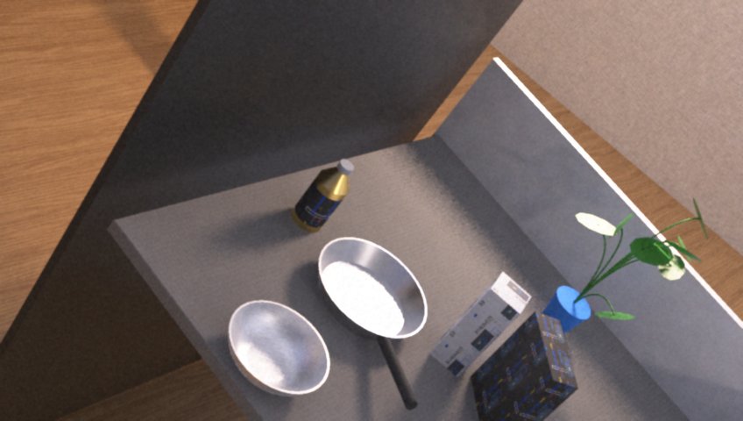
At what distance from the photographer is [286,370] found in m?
1.98

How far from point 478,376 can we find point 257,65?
0.73m

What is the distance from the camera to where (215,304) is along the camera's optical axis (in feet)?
6.58

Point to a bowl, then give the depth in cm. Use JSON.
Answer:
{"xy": [277, 349], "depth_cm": 200.5}

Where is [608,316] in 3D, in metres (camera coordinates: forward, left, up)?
(2.336, -0.479, -0.213)

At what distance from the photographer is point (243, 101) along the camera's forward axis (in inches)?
82.49

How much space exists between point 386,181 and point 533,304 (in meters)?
0.42

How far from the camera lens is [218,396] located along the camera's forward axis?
10.141ft

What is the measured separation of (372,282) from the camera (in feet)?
7.46

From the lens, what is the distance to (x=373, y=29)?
2220mm

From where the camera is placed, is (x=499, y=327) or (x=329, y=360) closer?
(x=329, y=360)

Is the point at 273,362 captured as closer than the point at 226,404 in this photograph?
Yes

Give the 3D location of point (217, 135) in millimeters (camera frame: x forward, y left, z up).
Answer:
(2137, 284, 139)

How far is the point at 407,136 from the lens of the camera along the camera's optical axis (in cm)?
283.1

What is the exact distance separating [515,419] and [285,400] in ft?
1.43

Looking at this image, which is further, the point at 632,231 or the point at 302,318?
the point at 632,231

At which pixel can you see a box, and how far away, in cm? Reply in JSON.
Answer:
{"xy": [480, 324], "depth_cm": 215.3}

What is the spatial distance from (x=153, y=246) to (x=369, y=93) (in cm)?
65.5

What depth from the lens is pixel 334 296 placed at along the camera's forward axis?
2185mm
